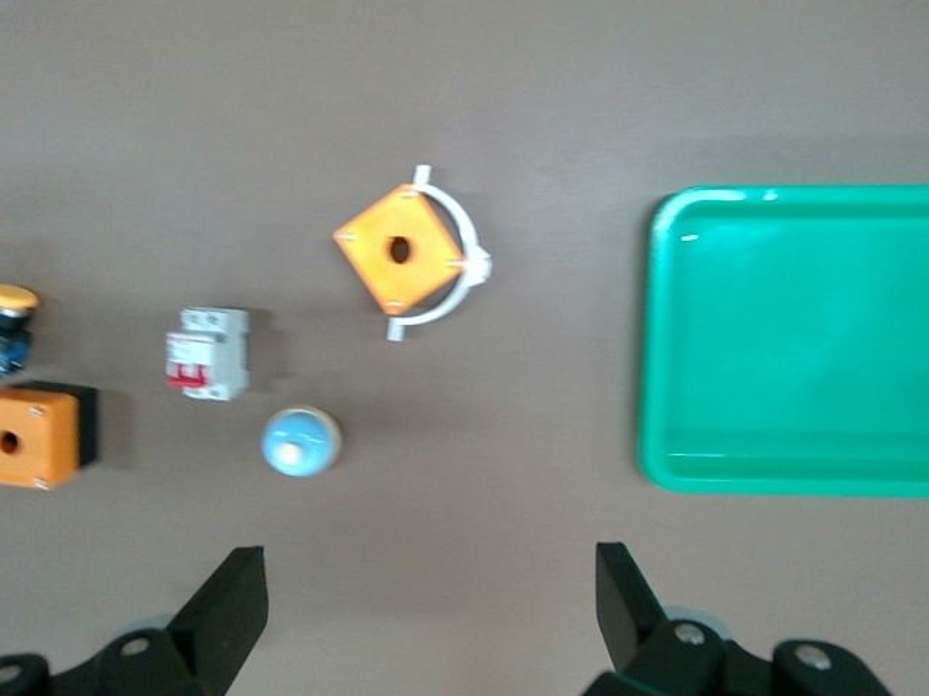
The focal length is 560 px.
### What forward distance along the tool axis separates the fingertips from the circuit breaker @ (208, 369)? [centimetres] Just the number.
29.7

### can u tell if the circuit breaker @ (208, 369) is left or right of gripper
left

